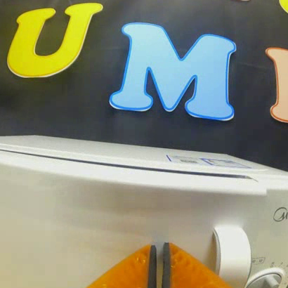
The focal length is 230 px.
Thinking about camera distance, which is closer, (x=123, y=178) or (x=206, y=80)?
(x=123, y=178)

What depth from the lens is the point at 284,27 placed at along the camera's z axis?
62.9 cm

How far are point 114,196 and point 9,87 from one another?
2.195 ft

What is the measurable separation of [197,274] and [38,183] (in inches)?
4.38

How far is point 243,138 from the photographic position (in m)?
0.59

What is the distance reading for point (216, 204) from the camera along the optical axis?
13.2 centimetres

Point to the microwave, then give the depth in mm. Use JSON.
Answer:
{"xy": [73, 223], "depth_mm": 134}

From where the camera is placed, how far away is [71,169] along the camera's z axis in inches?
5.37

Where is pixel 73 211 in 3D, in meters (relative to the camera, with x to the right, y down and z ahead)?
(-0.045, 0.048, 0.133)

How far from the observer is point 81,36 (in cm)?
61.8

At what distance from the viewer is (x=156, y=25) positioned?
2.020ft

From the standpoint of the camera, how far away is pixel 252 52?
2.014 ft

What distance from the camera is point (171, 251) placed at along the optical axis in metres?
0.12

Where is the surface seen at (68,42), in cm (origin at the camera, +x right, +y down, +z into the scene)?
(-23.7, -36.0, 61.7)

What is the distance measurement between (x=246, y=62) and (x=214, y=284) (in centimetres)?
69.6

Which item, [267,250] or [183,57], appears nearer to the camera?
[267,250]

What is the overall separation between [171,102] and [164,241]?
0.51 m
